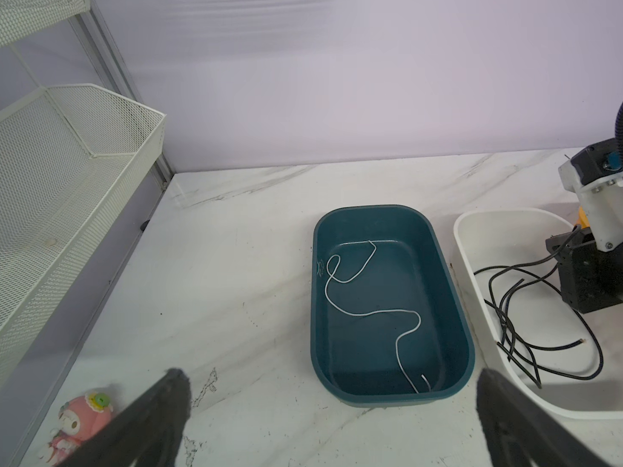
The distance between the lens and the point at column 521, row 180 is 51.6 centimeters.
From the lens, the point at column 386, row 217 is about 42.4 centimeters away.
Along the camera's viewing axis, the point at column 289, row 15 is 46.5 centimeters out.
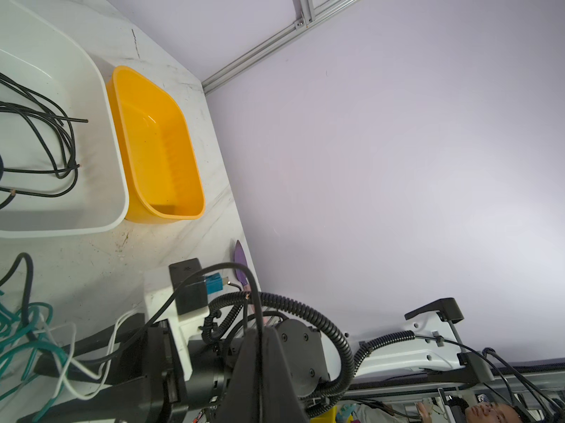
The distance between the lens and the point at column 370, row 233 is 70.8 centimeters.
From the lens, the point at column 460, row 99 is about 64.2 centimeters away.
Along the camera's viewing axis, the point at column 513, row 95 is 61.4 centimeters out.
